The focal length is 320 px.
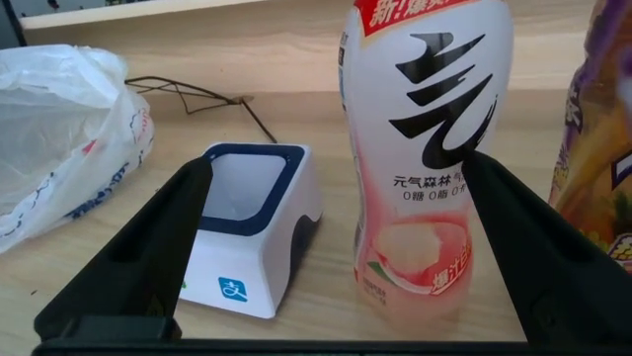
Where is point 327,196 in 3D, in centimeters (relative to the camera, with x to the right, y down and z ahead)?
(1.2, 1.6, 30.0)

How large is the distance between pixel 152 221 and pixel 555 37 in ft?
1.654

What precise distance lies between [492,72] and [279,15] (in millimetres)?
474

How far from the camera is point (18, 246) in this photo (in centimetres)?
29.7

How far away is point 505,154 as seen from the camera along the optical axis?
1.100ft

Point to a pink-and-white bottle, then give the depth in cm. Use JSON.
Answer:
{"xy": [423, 148], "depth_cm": 11.7}

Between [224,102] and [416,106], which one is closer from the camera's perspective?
[416,106]

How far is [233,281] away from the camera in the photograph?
0.616ft

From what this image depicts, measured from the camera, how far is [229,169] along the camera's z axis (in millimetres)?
241

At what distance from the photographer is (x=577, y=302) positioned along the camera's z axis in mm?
68

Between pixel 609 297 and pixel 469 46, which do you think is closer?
pixel 609 297

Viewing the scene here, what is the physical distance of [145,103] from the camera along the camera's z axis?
0.434 metres

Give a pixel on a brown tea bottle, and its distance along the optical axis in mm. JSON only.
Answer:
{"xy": [597, 129], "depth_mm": 130}

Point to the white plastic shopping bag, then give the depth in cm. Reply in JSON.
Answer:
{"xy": [63, 129], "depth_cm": 47.2}

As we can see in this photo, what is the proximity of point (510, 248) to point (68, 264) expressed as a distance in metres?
0.321

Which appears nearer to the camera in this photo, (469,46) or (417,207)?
(469,46)

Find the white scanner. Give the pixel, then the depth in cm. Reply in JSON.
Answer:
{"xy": [250, 227], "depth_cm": 18.6}

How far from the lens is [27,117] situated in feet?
1.456

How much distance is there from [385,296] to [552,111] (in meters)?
0.376

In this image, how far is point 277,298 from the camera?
0.195 metres

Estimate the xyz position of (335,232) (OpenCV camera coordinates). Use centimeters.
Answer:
(1.7, 4.3, 25.9)
